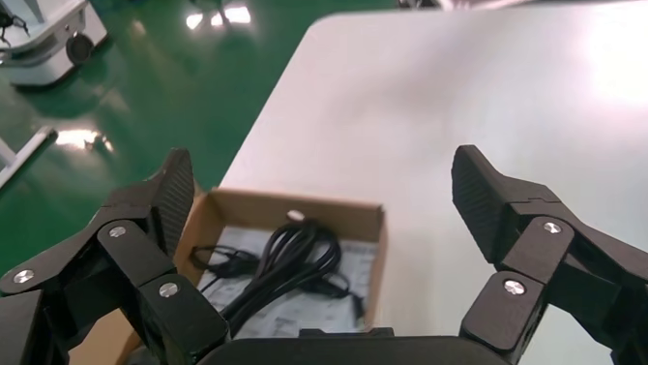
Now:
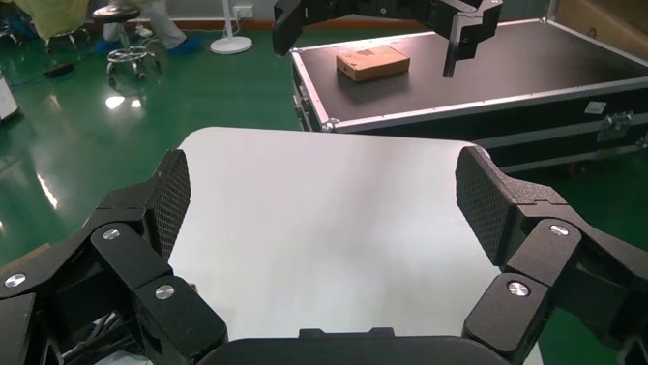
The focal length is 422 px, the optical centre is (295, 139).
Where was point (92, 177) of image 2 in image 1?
[187, 96]
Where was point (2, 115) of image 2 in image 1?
[94, 41]
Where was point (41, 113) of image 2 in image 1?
[128, 37]
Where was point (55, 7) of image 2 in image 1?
out of view
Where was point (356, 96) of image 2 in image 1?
out of view
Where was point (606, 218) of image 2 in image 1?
out of view
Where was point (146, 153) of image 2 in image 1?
[236, 68]
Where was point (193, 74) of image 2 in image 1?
out of view
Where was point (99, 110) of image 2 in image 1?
[181, 30]
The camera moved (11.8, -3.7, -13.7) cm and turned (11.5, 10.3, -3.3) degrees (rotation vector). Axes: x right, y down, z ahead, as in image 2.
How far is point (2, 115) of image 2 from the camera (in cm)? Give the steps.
Same point in image 1: (94, 41)
Lens distortion: small
Without the rotation = (94, 41) rotated by (-11.5, -10.3, 3.3) degrees = (3, 107)
Shift in y = 107 - 115 = -8 px, too small to triangulate
Estimated depth ≈ 252.1 cm
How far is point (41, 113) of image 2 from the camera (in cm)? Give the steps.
Same point in image 1: (128, 37)
Lens distortion: small
Without the rotation = (128, 37) rotated by (-11.5, -10.3, 3.3) degrees = (44, 106)
Shift in y = 106 - 113 = -7 px, too small to triangulate
Estimated depth ≈ 262.0 cm
